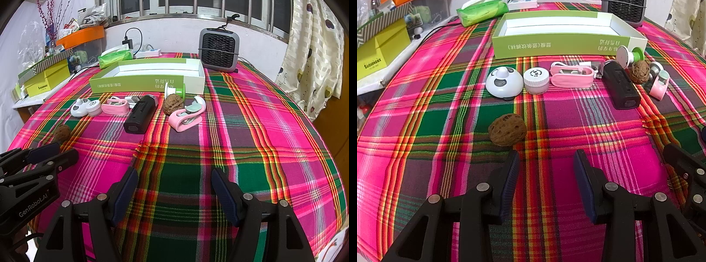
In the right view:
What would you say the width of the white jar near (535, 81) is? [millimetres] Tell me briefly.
Probably around 26 mm.
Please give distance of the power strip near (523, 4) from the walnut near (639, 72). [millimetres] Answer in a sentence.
It comes to 454 mm.
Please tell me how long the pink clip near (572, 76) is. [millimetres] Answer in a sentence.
I make the pink clip near (572, 76) about 46 mm.
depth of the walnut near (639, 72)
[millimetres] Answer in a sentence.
The walnut near (639, 72) sits about 178 mm away.
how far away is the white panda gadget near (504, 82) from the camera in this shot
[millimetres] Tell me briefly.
Approximately 167 mm.
